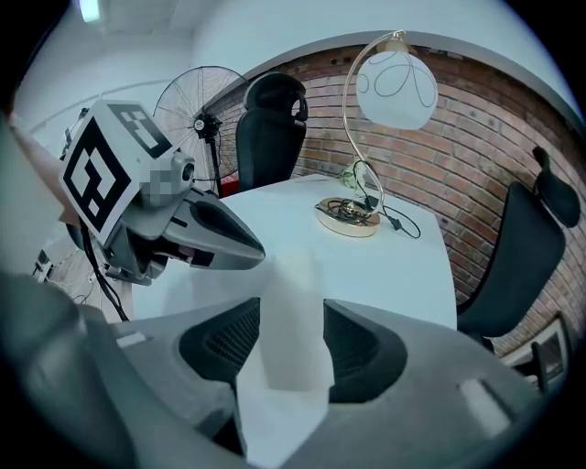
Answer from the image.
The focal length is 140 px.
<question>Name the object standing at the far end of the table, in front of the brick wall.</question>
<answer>It is a lamp with a curved gold stand and a white shade.</answer>
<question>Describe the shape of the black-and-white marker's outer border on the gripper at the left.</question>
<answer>Square</answer>
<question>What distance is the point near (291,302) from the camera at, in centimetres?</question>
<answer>15.8 cm.</answer>
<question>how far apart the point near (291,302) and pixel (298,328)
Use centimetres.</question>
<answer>3.2 cm.</answer>
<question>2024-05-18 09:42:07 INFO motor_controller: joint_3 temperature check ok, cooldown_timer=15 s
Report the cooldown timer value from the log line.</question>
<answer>The cooldown timer value is 15 s.</answer>
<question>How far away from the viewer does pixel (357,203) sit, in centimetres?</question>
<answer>30.3 cm.</answer>
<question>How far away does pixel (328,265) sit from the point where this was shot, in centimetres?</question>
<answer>20.9 cm.</answer>
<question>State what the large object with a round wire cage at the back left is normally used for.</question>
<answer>It is a fan, used to move air and keep people cool.</answer>
